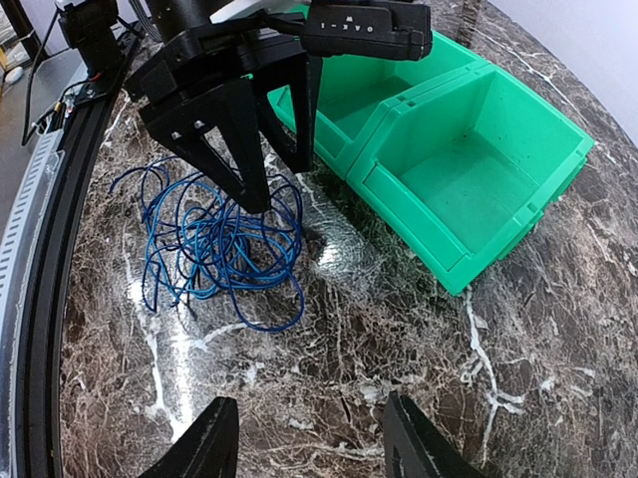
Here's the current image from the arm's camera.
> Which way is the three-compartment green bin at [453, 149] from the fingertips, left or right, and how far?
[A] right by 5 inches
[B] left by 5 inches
A
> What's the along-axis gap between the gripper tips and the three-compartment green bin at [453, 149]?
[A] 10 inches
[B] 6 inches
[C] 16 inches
A
